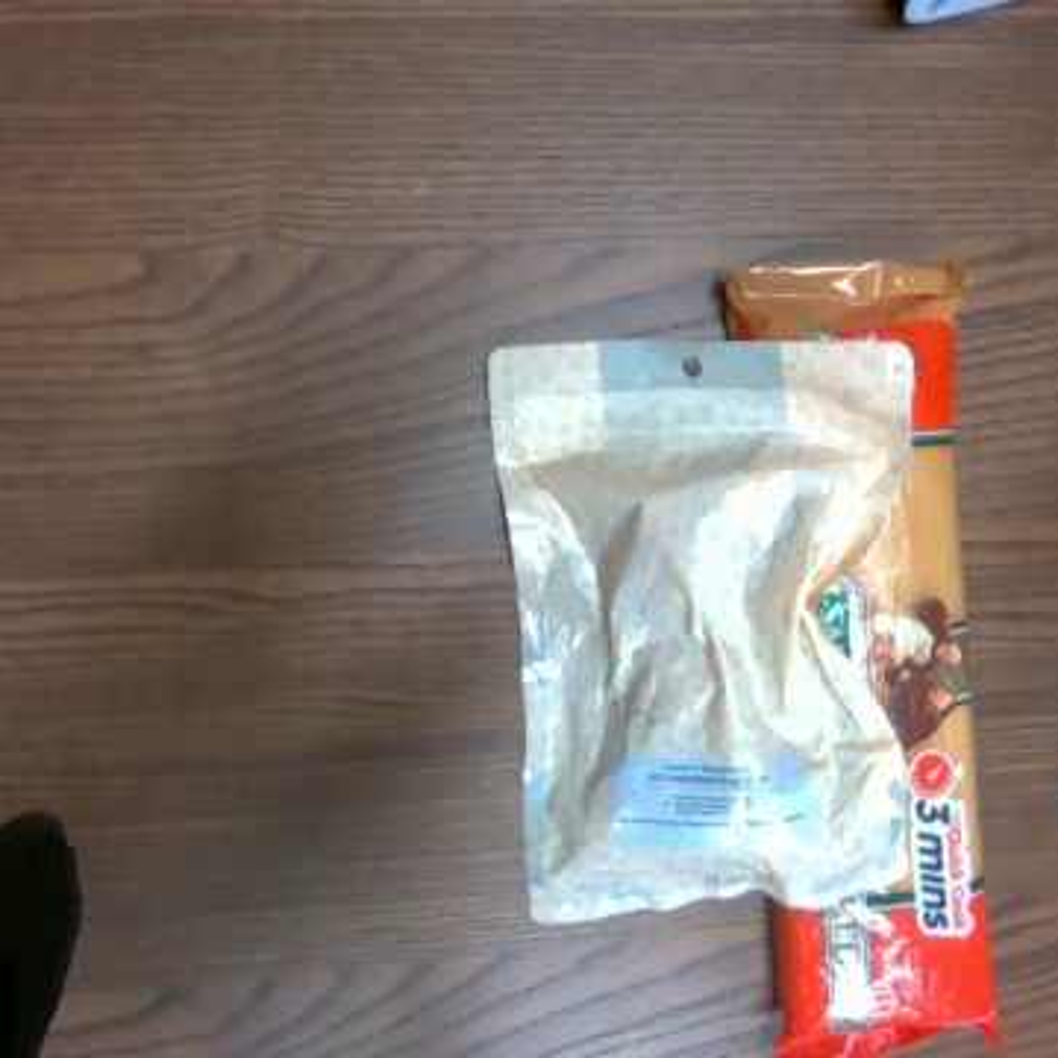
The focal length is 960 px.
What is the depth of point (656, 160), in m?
0.387
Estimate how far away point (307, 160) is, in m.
0.371
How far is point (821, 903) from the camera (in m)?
0.369
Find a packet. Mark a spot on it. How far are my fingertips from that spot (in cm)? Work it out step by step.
Where the fingertips would meet: at (557, 870), depth ≈ 9.5 cm
Packet: at (700, 456), depth ≈ 37.5 cm
Ahead = object depth - fingertip depth = 37.5 - 9.5 = 28.0 cm
Right of the fingertips ≈ 5.3 cm
Down from the fingertips ≈ -6.3 cm
Straight-line distance = √(ahead² + right² + down²) = √(28.0² + 5.3² + (-6.3)²) = 29.2 cm
